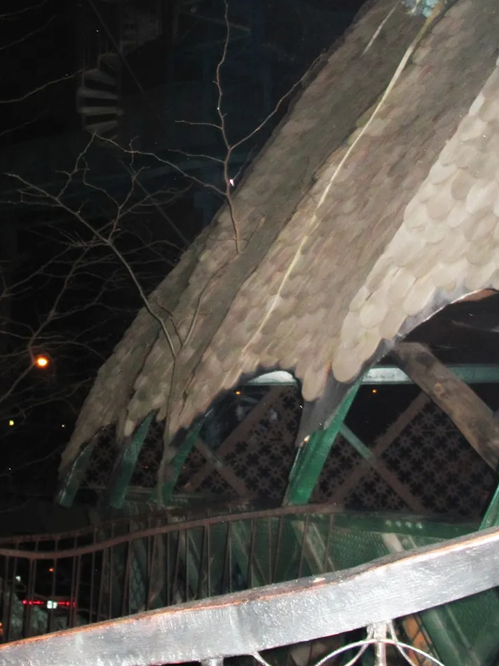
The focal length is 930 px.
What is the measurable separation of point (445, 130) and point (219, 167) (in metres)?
8.64

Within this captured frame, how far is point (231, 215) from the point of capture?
11.0 m

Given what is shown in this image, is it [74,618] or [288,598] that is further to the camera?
[74,618]

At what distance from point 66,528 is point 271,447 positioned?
2.55 metres

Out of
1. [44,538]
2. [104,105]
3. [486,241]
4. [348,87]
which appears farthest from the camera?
[104,105]

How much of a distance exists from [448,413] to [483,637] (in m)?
1.88

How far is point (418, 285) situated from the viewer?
22.8 ft

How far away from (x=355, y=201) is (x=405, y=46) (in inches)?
103

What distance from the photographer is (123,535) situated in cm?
725

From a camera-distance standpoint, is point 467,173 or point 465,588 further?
point 467,173

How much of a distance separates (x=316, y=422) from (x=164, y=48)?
12.8 meters

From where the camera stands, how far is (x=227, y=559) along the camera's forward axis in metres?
7.52

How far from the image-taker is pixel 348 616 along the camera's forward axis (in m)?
2.18

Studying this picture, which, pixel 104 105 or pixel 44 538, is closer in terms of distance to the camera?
pixel 44 538

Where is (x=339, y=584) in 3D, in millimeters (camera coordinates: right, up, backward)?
(196, -554, -2166)

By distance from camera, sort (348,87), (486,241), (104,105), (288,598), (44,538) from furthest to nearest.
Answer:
(104,105) > (348,87) > (44,538) > (486,241) > (288,598)

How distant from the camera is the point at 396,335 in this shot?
6924mm

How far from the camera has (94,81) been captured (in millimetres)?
18809

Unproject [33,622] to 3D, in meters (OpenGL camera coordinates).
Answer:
(-2.15, -2.85, -9.51)

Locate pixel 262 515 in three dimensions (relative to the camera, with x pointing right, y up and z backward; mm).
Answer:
(93, -1399, -7476)

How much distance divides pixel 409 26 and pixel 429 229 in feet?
14.4

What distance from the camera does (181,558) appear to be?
8.50 metres

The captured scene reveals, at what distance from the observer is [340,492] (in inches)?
349
